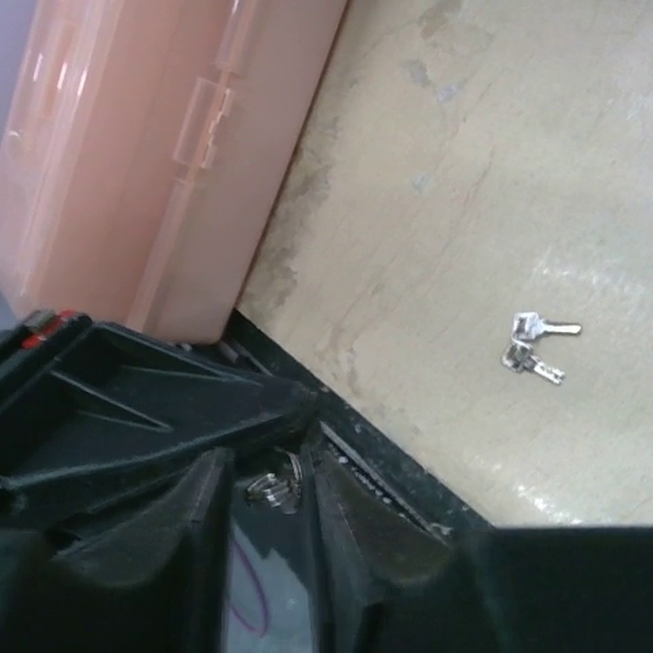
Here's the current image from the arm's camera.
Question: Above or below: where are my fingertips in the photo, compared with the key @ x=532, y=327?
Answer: The fingertips appear below the key @ x=532, y=327 in the photo.

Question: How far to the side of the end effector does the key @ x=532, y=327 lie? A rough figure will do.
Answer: Just about 6 in to the right.

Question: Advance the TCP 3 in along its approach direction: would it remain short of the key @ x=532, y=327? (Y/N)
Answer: Y

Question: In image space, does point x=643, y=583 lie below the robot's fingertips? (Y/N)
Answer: Y.

